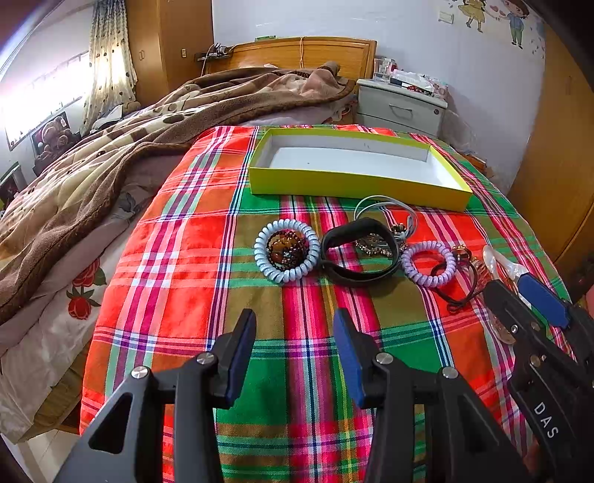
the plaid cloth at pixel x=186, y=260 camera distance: 18.6 cm
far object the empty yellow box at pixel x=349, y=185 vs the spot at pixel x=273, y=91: the spot at pixel x=273, y=91
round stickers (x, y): not visible
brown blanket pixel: x=111, y=156
